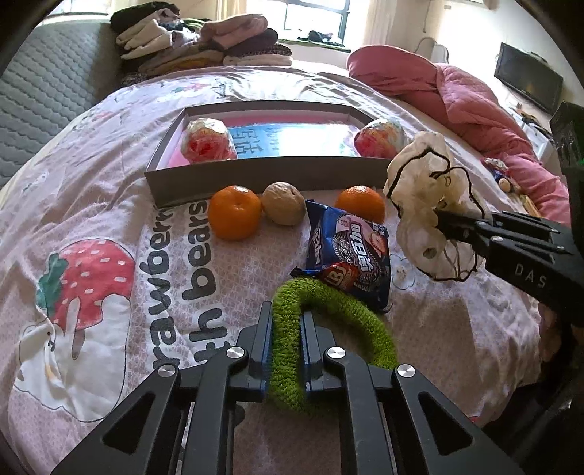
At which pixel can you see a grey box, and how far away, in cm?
[256,175], 18.5 cm

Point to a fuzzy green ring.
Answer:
(339, 311)

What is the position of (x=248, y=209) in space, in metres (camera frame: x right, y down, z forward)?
(-0.027, -0.027, 0.147)

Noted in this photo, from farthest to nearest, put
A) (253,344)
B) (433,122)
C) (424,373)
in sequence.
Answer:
(433,122) → (424,373) → (253,344)

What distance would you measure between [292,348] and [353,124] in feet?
1.266

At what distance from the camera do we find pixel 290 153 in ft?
0.805

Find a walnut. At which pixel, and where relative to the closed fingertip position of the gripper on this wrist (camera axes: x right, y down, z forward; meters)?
[284,204], offset (-0.003, -0.067, 0.023)

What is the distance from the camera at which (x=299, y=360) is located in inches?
3.61

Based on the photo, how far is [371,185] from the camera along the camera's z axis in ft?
0.723

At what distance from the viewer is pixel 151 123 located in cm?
29.3

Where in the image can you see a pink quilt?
(456, 95)

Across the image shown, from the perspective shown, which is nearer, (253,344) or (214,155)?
(253,344)

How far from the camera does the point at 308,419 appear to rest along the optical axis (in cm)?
9.1

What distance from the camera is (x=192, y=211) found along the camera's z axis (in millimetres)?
175

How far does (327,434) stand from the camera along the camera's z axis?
0.281 ft

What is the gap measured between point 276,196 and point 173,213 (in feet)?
0.299

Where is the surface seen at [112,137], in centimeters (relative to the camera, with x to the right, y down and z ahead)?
(-31.5, -20.2, 27.1)

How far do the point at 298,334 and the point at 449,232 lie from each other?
4.71 inches

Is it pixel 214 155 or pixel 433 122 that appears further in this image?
pixel 433 122

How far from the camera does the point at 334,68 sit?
1.010 m

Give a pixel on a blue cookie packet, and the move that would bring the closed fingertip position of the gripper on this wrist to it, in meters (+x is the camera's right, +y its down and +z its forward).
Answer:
[347, 249], offset (0.034, -0.036, -0.005)

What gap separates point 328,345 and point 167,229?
0.144m

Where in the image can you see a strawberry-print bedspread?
(91, 256)
